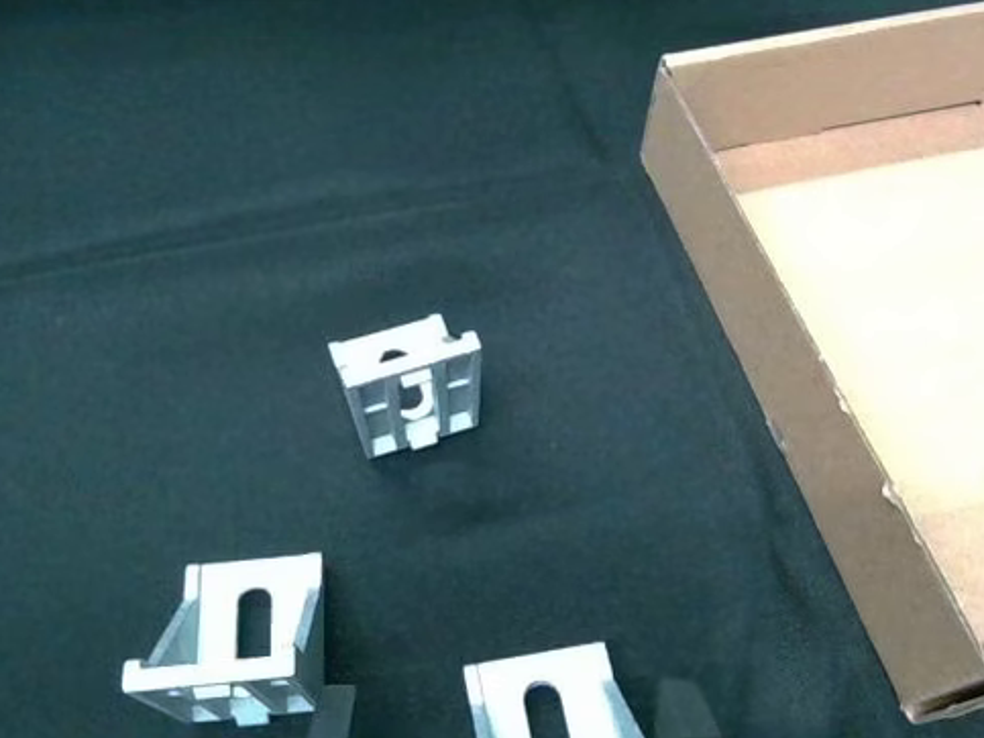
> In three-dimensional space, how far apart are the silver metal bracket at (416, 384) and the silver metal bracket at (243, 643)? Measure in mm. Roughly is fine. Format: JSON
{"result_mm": 78}
